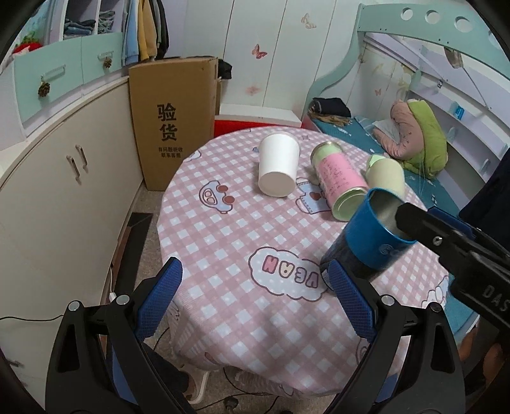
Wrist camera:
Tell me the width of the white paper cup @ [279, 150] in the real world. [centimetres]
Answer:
5.8 centimetres
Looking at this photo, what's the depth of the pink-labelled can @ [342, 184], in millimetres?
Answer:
254 millimetres
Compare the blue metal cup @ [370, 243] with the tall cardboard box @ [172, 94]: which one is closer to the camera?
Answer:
The blue metal cup
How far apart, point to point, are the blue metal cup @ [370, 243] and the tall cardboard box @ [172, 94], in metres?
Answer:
1.009 metres
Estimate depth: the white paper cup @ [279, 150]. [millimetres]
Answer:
284 millimetres
